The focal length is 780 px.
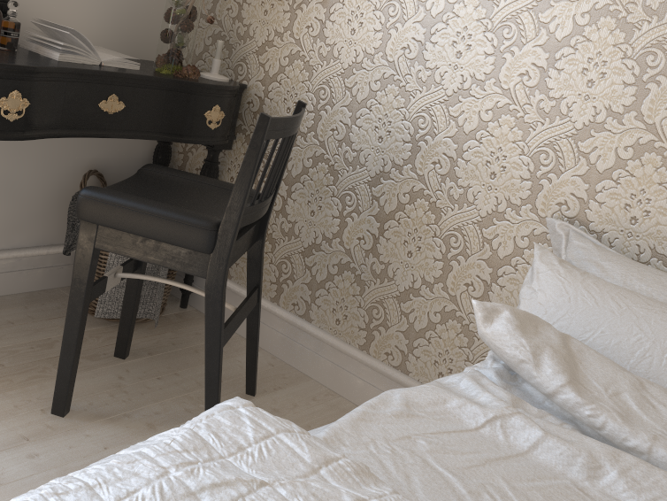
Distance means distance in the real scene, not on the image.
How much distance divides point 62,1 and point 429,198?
1.28m

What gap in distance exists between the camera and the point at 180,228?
1.78 meters

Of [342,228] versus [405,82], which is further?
[342,228]

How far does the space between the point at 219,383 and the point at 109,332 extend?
2.40 ft

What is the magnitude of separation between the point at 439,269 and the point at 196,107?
88 centimetres

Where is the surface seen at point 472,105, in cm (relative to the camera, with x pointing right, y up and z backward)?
(38, 39, -209)

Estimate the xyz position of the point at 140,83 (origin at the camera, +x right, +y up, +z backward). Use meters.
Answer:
(-0.56, 0.48, -2.21)

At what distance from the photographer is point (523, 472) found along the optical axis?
1.26 m

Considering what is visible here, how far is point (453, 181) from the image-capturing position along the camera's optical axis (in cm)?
215

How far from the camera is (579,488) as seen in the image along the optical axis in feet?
4.11

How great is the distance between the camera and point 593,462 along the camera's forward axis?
1277 mm

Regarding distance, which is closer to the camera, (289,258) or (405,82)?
(405,82)

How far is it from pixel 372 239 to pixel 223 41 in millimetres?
830

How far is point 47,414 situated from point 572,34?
5.26 ft

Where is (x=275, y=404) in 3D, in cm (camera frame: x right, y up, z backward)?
(-17, -44, -230)

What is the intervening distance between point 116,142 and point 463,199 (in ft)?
4.15

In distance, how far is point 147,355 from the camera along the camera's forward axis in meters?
2.39

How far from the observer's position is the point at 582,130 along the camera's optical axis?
75.6 inches

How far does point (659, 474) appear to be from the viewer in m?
1.25

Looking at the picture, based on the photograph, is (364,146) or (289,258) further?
(289,258)

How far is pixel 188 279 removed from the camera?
276 cm

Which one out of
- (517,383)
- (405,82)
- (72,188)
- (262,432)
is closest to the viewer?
(262,432)

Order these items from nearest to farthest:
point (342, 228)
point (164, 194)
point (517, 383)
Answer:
point (517, 383) → point (164, 194) → point (342, 228)
